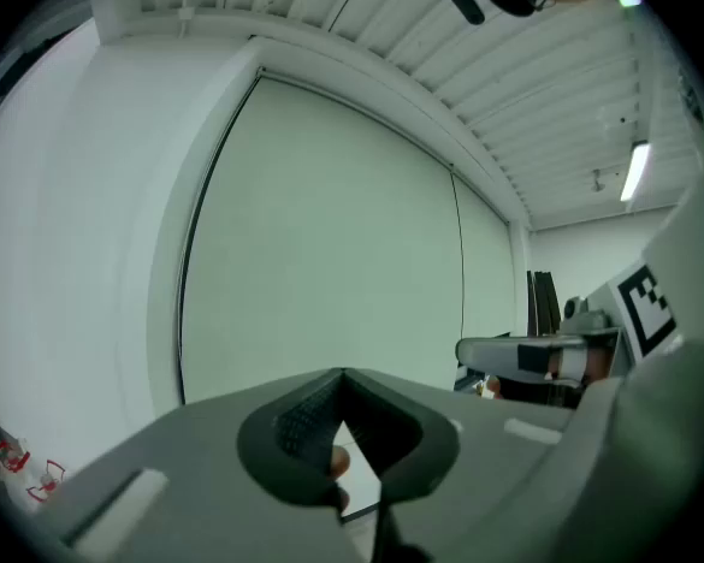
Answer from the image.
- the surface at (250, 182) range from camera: 24.7 inches
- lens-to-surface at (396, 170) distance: 42.2 inches
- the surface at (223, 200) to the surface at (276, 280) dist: 15.0 inches
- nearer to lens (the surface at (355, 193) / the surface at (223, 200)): The surface at (223, 200)
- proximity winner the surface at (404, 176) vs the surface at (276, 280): The surface at (276, 280)
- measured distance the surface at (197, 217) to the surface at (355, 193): 28.4 inches
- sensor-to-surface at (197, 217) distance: 20.5 inches
